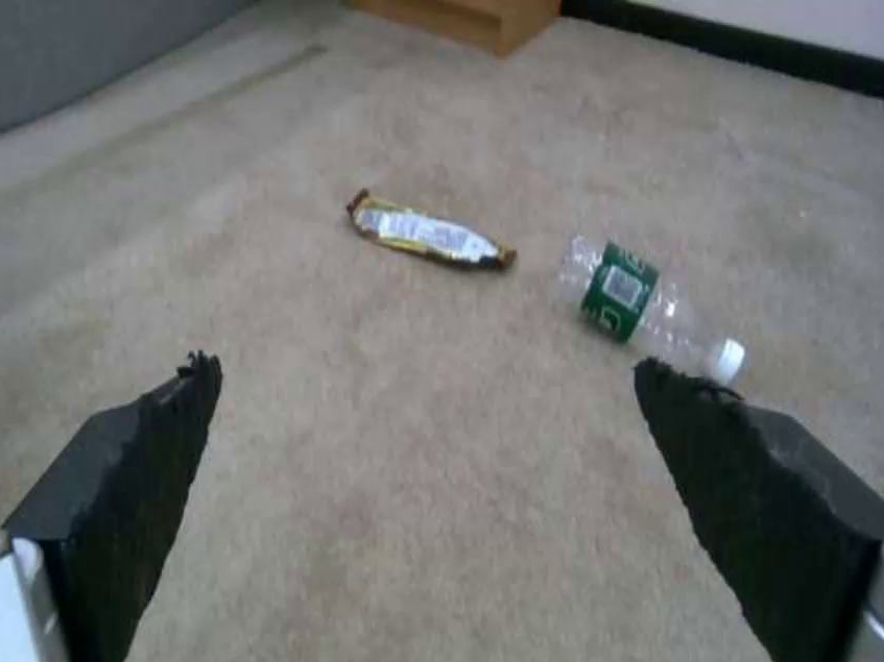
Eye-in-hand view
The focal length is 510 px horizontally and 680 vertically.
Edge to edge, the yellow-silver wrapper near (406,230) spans 4.6 cm.
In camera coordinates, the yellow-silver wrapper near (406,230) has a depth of 60.7 cm.
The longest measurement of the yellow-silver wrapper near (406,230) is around 20.6 cm.
